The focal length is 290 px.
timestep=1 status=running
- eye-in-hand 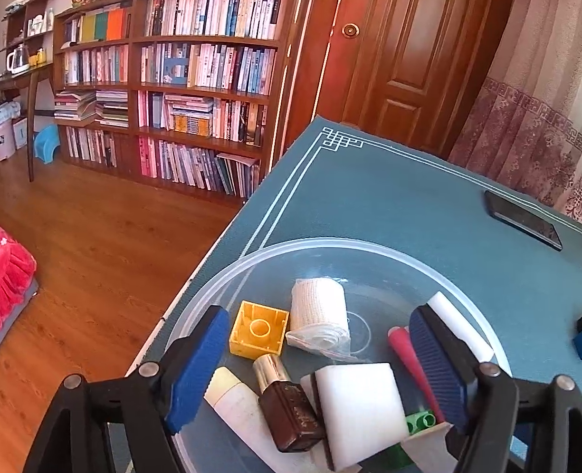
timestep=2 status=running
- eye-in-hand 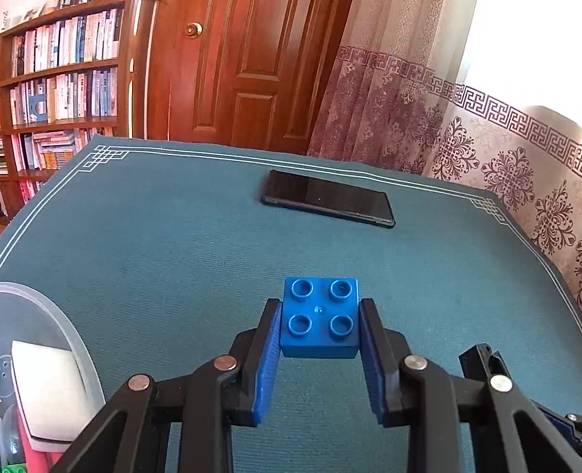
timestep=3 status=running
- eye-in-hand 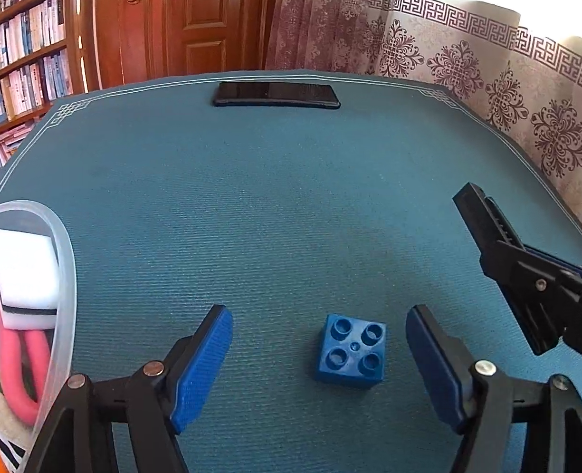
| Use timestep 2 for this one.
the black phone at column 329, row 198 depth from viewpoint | 35.2 cm |
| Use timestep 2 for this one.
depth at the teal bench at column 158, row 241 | 25.9 cm |
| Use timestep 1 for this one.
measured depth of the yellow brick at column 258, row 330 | 17.0 cm |
